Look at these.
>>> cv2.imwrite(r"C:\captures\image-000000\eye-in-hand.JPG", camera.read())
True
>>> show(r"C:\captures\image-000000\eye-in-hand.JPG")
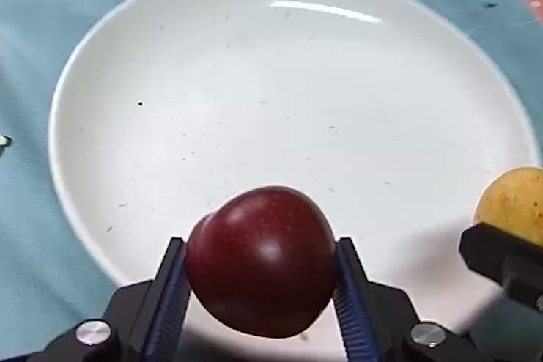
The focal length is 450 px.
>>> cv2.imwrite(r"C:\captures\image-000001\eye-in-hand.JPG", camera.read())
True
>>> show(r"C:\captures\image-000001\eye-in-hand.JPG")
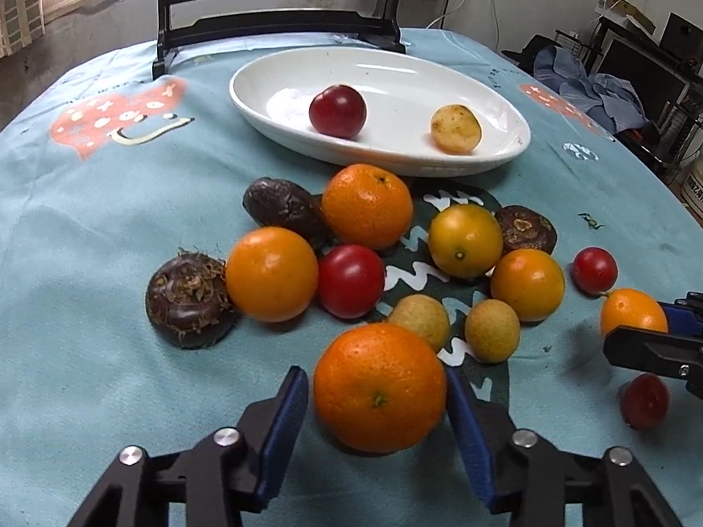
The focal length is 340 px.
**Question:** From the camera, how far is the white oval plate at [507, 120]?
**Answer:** Roughly 10.7 in

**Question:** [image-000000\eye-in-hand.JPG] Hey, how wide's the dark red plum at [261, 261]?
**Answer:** Roughly 1.4 in

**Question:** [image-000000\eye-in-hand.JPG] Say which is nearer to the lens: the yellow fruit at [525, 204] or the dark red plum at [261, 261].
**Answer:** The dark red plum

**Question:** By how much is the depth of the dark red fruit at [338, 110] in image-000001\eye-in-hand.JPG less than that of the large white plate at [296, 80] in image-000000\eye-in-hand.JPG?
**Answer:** 2.8 in

